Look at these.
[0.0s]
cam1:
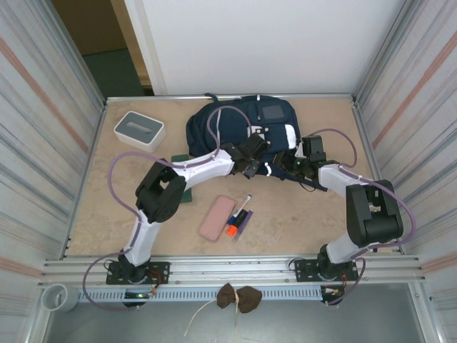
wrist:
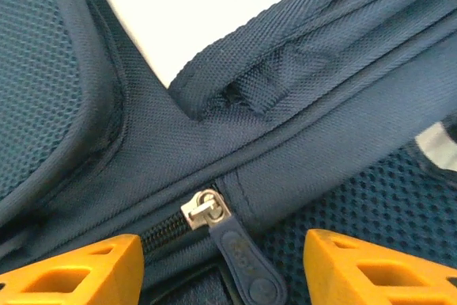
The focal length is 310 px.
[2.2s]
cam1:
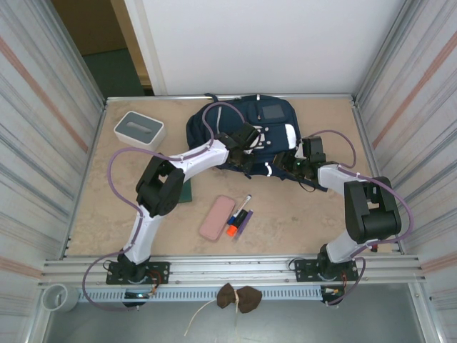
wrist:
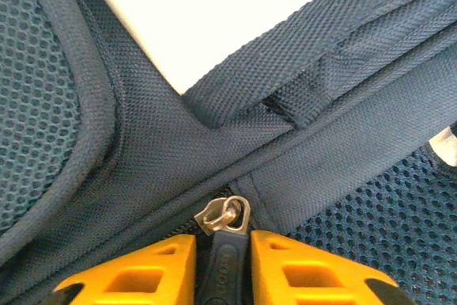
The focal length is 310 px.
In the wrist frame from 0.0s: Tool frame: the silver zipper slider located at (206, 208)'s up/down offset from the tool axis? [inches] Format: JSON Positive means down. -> {"down_in": -0.4}
